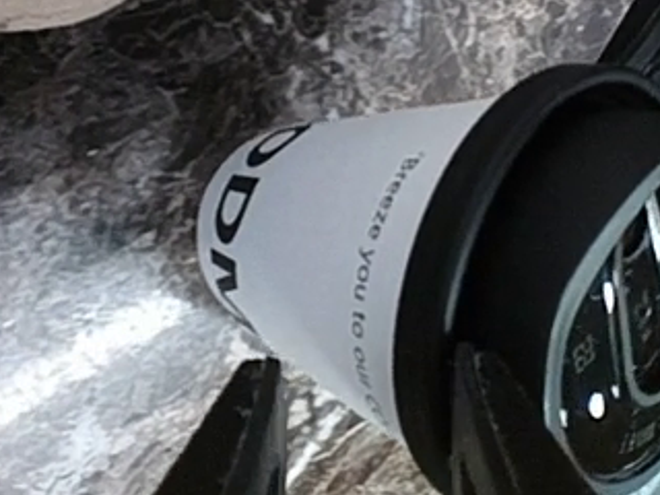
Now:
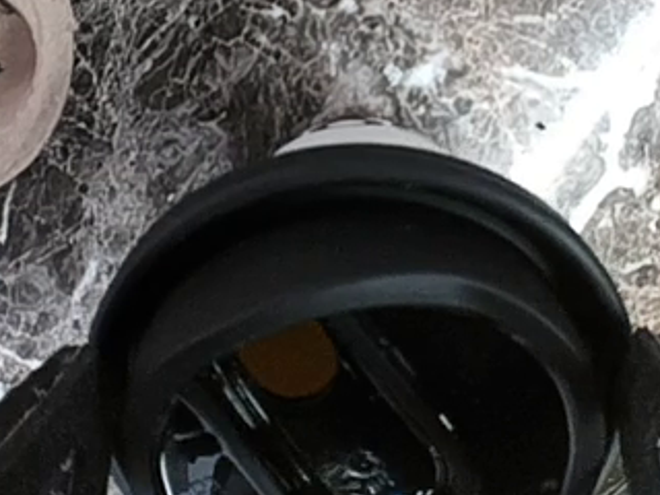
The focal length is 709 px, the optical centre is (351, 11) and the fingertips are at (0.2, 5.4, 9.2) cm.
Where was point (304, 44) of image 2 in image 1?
[277, 58]
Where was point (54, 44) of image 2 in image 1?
out of view
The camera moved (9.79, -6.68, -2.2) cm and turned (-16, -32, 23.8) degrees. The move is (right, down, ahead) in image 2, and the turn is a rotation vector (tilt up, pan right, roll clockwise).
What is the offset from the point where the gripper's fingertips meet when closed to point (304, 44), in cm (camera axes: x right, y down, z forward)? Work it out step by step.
Same point in image 1: (277, 58)
Lens distortion: small
With the camera's turn undone = (277, 58) rotated by (16, 32, -23.8) degrees = (674, -210)
Disparity in x = 674 − 304 = 370 px
Pixels from centre = 674 − 351 = 323 px
Depth = (focal length × move right − pixels from centre × move ahead) ÷ disparity = (709 × 9.79 − 323 × (-2.2)) ÷ 370 = (6941.11 − (-710.6)) ÷ 370 = 7651.71 ÷ 370 = 20.7 cm
Right of the camera = (x − centre x) × depth ÷ focal length = (304 − 351) × 20.7 ÷ 709 = -1.4 cm
Down from the camera = (y − centre y) × depth ÷ focal length = (44 − 11) × 20.7 ÷ 709 = 1.0 cm
From the fingertips = (right, down, depth) − fingertips = (-1.4, 1.0, 20.7) − (0.2, 5.4, 9.2) = (-1.6, -4.4, 11.5) cm
Would closing now pinch that exact spot? no
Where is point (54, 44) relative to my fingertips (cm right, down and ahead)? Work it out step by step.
Same point in image 1: out of view, so can't triangulate
Depth by eye ≈ 15.9 cm
Right of the camera ≈ -7.1 cm
Down from the camera ≈ 0.8 cm
From the fingertips = (right, down, depth) − fingertips = (-7.1, 0.8, 15.9) − (0.2, 5.4, 9.2) = (-7.3, -4.6, 6.7) cm
Would closing now pinch that exact spot? no
